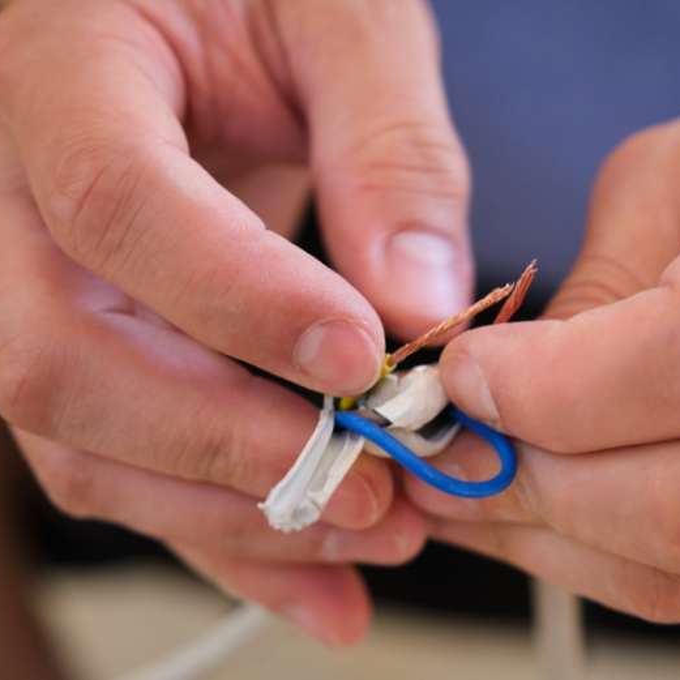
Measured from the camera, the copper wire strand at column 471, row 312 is 25.5 cm away.
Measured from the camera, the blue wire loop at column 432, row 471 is 25.7 cm away.
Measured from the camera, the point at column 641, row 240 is 28.6 cm away.
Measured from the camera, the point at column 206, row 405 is 27.4 cm away.
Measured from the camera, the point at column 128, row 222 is 25.7 cm away.
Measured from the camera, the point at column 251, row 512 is 29.4 cm away.
